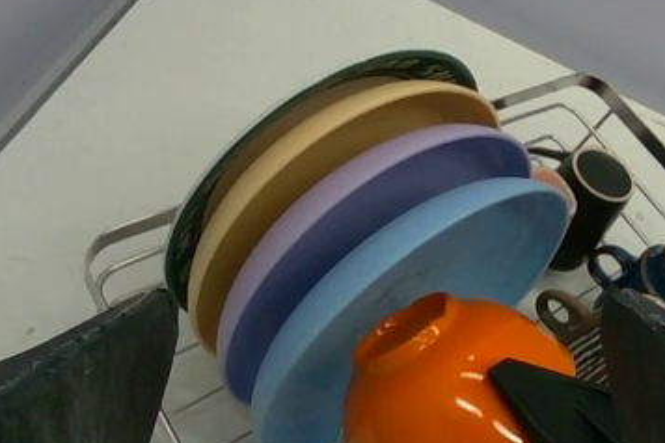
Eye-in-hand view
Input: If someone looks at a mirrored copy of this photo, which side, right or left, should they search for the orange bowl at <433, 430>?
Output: Left.
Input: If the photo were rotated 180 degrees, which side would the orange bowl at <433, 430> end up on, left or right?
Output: Left.
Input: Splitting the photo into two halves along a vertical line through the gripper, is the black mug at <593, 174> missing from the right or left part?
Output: Left.
